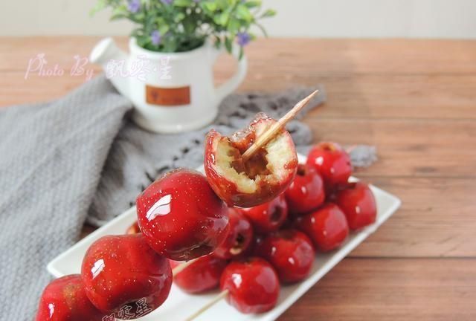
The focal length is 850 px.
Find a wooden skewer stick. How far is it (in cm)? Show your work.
Position in the image: (276, 128)
Edge pixels: (242, 159), (317, 90)
Size in pixels = sqrt((317 - 242)^2 + (159 - 90)^2) = 102 px
Actual size: about 3.4 cm
Depth = focal length * actual size / size in pixels = 850 * 3.4 / 102 = 28.3 cm
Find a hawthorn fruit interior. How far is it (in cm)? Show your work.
Position in the image: (258, 163)
Edge pixels: (216, 160), (294, 157)
Size in pixels = sqrt((294 - 216)^2 + (160 - 157)^2) = 78 px
Actual size: about 2.6 cm
Depth = focal length * actual size / size in pixels = 850 * 2.6 / 78 = 28.3 cm
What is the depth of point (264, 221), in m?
0.373
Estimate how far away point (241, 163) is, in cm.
28.6
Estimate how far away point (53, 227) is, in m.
0.404
